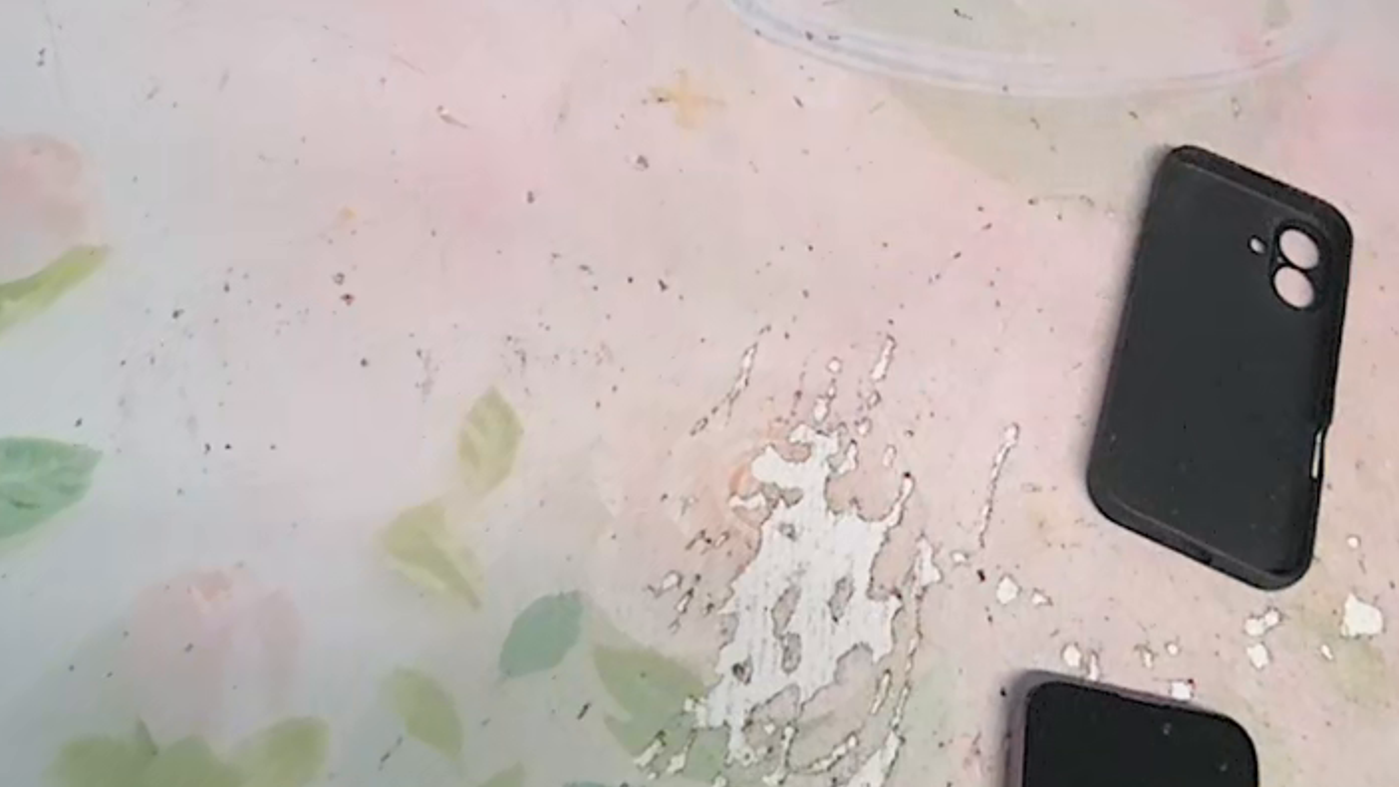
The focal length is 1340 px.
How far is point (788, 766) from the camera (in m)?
0.349
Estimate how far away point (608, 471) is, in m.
0.372
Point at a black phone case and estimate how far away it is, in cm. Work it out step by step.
Pixel: (1226, 359)
Edges: (1115, 342), (1333, 391)
Size in pixels = √((1333 − 1115)² + (391 − 342)²) = 223 px
True size ≈ 7.8 cm
Distance from the camera = focal length × true size ÷ size in pixels = 1340 × 7.8 ÷ 223 = 46.9 cm
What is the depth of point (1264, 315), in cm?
46.2
